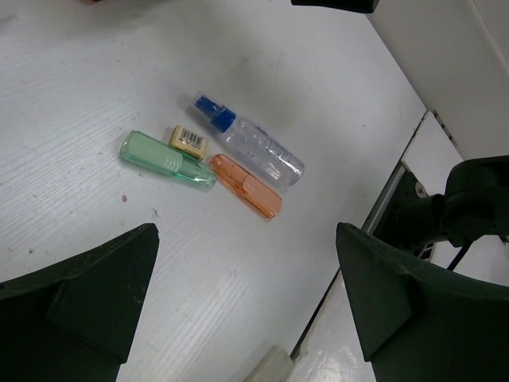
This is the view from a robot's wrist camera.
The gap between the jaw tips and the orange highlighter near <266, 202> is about 16.2 cm.
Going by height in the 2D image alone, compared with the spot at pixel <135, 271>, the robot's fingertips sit higher.
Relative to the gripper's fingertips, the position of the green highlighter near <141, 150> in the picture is higher.
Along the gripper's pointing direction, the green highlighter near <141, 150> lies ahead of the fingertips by 10.5 cm.
